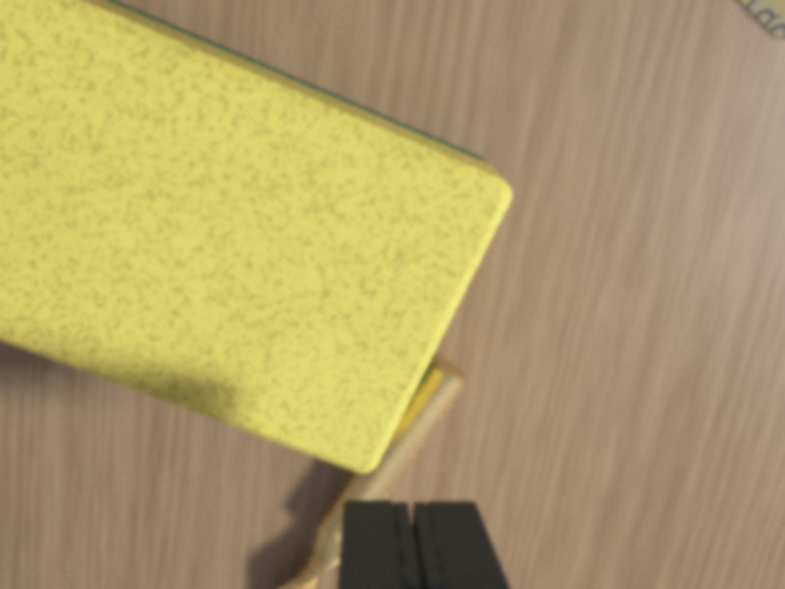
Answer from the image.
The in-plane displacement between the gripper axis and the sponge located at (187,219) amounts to 3.8cm left and 4.7cm up.
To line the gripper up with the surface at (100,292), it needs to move 5.5cm left.
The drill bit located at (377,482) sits 4.9cm from the gripper's fingertips.
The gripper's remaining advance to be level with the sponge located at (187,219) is 3.1cm.
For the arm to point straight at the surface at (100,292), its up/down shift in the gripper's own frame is 3.3cm up.
